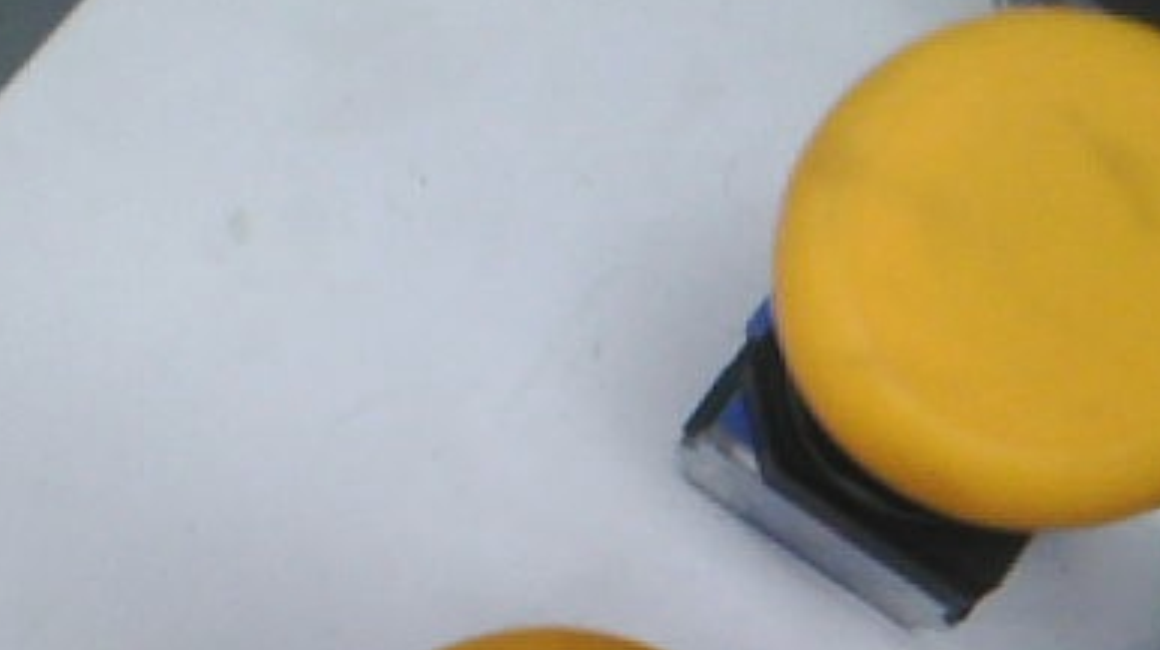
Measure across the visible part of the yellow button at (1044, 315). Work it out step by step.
True size ≈ 3.8 cm
Edge pixels: (1044, 10), (1044, 525)
Size in the image = 525 - 10 = 515 px
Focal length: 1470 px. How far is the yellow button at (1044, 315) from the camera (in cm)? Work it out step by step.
Depth = focal length × true size / size in the image = 1470 × 3.8 / 515 = 10.8 cm
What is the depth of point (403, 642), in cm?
17.8
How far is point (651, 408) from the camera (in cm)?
18.1
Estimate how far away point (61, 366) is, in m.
0.18
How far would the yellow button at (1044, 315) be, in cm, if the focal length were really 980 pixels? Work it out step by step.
Depth = focal length × true size / size in the image = 980 × 3.8 / 515 = 7.2 cm
